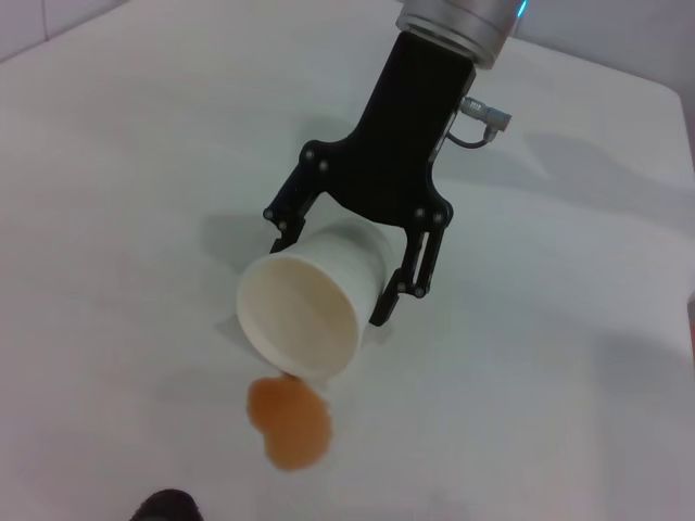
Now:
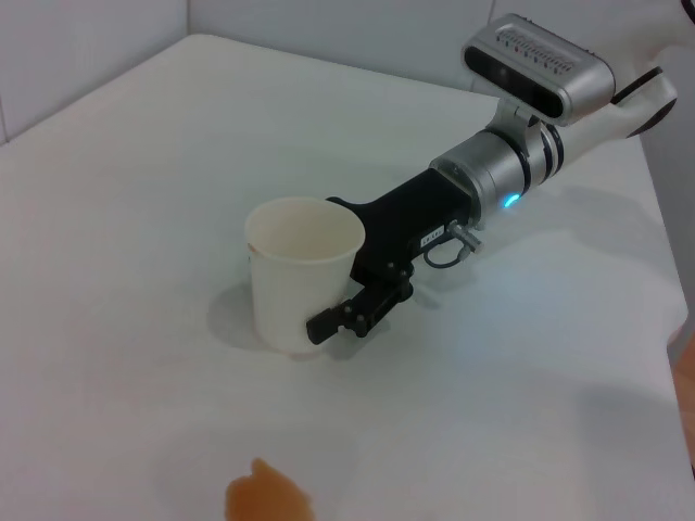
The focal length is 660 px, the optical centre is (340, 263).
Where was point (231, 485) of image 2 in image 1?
[255, 383]
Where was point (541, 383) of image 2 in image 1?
[557, 326]
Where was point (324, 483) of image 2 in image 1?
[339, 394]
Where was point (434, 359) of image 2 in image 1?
[455, 293]
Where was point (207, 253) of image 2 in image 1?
[239, 170]
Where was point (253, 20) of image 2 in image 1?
out of view
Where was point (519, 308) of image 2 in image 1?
[543, 254]
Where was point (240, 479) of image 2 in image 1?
[260, 382]
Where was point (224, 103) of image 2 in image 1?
[263, 24]
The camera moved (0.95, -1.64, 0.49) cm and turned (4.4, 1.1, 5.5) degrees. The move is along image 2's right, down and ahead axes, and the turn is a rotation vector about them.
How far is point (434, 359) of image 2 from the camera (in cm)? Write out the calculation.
Match in image 1: (455, 293)
Lens distortion: small
Without the rotation = (455, 293) rotated by (-4.4, -1.1, -5.5) degrees = (447, 333)
Shift in y = 333 - 359 = -26 px
Pixels from centre = 333 - 263 = 70 px
Depth = (focal length * move down - pixels from centre * move ahead) / shift = (660 * (-1.64) - 70 * 0.49) / (-26) = (-1082.4 - 34.3) / (-26) = -1116.7 / (-26) = 43.0 cm
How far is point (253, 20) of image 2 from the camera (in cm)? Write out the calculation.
Match in image 1: out of view, so can't triangulate
Depth by eye: about 87.9 cm
